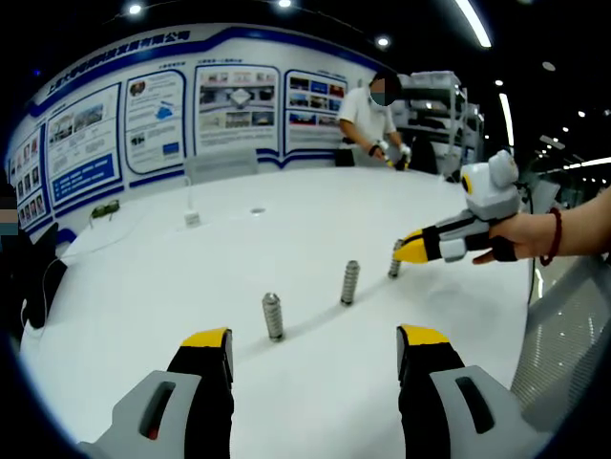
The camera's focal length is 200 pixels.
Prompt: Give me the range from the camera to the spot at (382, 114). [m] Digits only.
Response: 1.342

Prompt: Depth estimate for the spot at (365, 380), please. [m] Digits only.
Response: 0.140

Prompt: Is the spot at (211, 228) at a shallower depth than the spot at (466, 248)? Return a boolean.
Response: False

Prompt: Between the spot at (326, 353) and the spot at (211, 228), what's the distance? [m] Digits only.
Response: 0.370

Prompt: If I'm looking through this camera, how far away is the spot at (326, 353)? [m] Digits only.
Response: 0.169

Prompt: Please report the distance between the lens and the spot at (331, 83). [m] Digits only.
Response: 2.154

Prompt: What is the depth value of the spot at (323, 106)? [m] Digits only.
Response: 2.254

